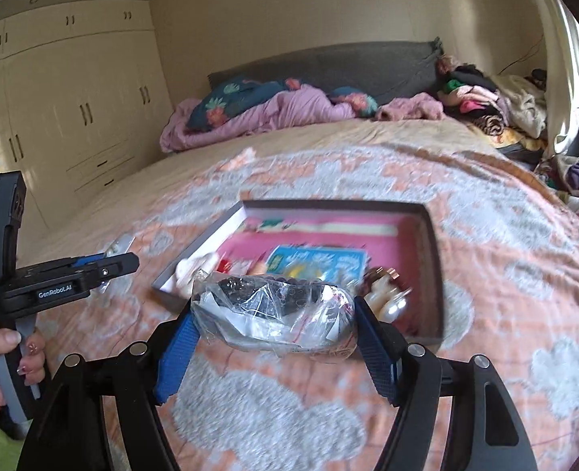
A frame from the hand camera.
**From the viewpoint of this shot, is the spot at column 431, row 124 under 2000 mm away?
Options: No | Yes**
Yes

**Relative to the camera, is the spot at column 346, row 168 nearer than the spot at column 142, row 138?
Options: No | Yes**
Yes

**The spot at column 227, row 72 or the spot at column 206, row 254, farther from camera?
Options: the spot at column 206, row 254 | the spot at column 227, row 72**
the spot at column 227, row 72

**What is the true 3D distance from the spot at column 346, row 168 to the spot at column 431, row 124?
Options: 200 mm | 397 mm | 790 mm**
790 mm

